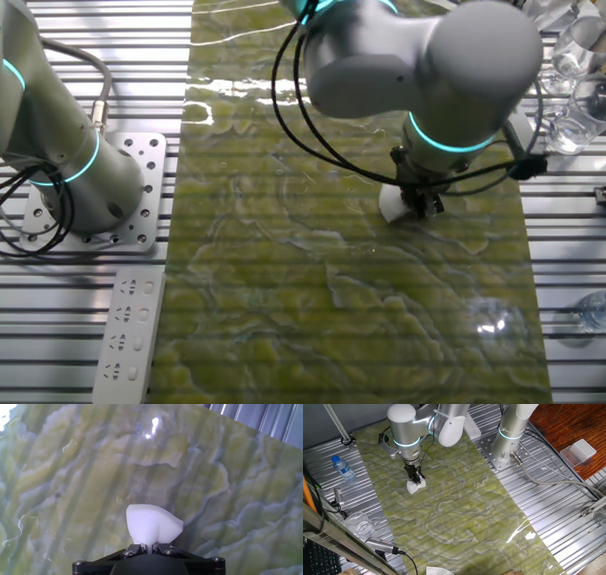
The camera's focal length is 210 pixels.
Let me know the depth of the spot at pixel <247, 516>. I need it in mm. Digits only.

286

What's the range from the camera to the spot at pixel <116, 484>? I need it in mm. Digits only.

275

Find the distance between the spot at pixel <4, 476> and the camera. I need it in mm. Digits only.

264

How far off is the spot at pixel <34, 445> from whoever took this picture? I need it in mm. Digits only.

269

